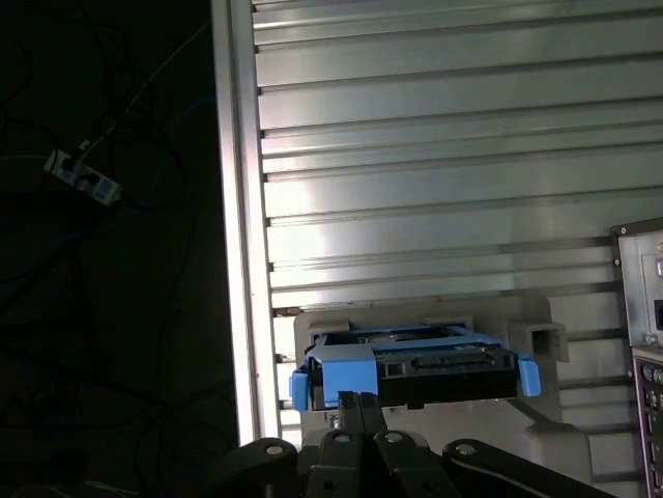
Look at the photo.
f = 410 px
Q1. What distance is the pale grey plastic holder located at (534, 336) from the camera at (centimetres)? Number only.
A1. 33.1

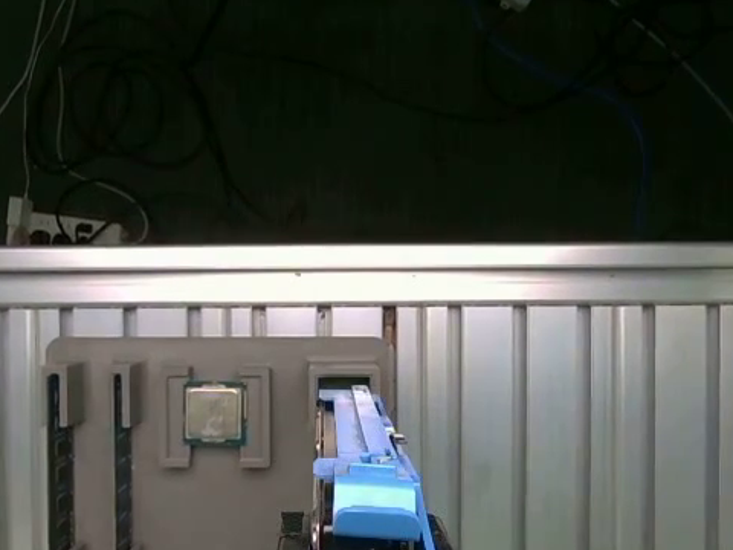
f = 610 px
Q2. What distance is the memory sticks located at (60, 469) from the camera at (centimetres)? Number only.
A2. 33.1

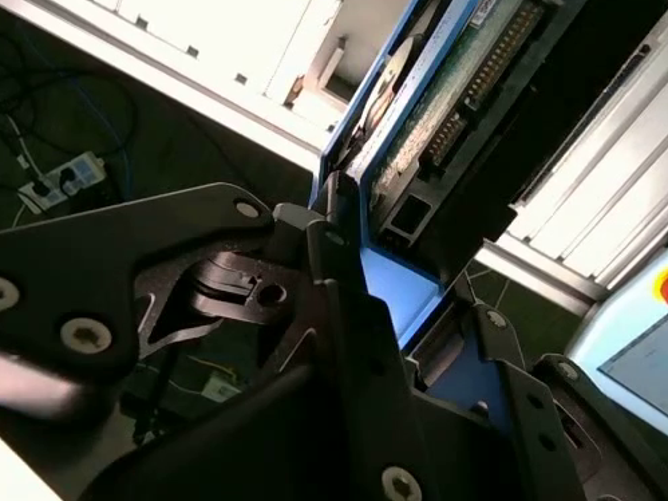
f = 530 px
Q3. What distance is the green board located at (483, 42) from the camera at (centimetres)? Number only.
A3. 12.1

